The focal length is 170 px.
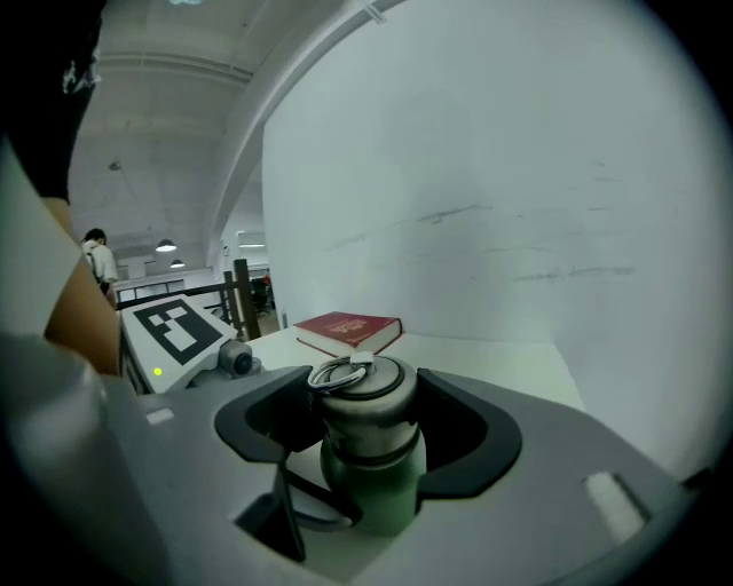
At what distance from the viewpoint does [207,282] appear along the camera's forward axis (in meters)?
4.119

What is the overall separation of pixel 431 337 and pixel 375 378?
1.201 feet

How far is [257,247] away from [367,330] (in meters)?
4.791

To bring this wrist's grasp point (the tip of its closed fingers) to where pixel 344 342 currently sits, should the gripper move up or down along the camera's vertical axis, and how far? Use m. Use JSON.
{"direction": "down", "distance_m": 0.061}

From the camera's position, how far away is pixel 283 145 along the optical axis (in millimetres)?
705

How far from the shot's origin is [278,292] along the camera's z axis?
3.008 feet

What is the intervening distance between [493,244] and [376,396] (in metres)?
0.360

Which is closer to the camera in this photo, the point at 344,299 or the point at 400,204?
the point at 400,204

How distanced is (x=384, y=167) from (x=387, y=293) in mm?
344

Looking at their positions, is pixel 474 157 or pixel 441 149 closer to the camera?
pixel 474 157

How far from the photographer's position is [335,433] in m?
0.074

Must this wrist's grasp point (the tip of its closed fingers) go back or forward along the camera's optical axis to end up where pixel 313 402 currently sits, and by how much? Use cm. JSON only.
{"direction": "back", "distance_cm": 2.5}

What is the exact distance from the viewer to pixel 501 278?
0.970 ft

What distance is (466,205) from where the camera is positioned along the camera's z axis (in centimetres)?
31.3

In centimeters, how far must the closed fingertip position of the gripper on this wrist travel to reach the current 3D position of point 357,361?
2.5

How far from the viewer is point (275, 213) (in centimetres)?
81.9

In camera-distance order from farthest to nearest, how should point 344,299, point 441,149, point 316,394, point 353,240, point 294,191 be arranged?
point 294,191 > point 344,299 > point 353,240 > point 441,149 > point 316,394

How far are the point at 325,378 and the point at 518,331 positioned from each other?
38.8 cm

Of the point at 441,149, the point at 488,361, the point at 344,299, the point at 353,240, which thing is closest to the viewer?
the point at 488,361

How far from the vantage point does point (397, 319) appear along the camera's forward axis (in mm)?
442

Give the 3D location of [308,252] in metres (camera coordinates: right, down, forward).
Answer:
(-0.238, -0.141, 0.672)

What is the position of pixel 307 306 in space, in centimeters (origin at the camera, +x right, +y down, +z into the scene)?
(-26.6, 8.5, 74.0)

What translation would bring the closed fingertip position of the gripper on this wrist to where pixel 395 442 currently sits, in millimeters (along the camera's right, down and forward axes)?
(22, 30, -33)

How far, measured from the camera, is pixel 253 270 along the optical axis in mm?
4197

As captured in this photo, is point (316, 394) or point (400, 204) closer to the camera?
point (316, 394)

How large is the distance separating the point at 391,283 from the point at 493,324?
0.865 ft

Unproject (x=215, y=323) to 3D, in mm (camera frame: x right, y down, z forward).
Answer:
(-127, 30, 116)
